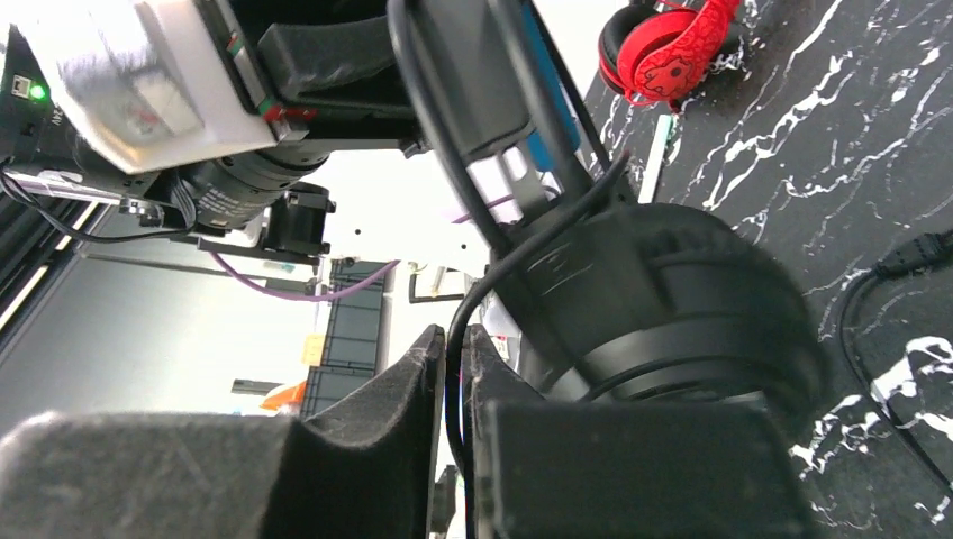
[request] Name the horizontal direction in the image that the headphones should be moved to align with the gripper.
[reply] left
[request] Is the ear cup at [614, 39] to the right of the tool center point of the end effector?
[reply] yep
